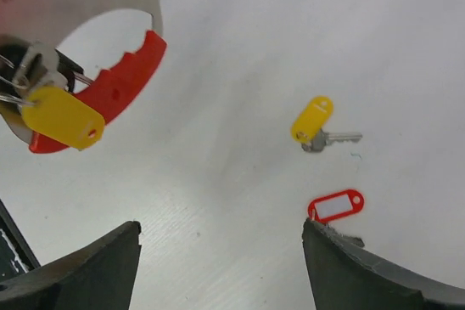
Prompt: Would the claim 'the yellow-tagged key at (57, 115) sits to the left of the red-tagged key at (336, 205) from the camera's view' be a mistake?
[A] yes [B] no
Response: B

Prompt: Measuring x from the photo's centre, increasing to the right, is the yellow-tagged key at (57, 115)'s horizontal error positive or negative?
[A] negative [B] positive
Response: A

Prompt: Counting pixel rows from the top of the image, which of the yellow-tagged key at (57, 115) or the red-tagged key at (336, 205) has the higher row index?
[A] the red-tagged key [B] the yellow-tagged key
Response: A

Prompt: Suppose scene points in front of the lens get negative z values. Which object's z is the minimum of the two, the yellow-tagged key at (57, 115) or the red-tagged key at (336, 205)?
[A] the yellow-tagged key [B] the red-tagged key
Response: B

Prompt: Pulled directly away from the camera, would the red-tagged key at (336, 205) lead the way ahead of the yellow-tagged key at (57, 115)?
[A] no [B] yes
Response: B

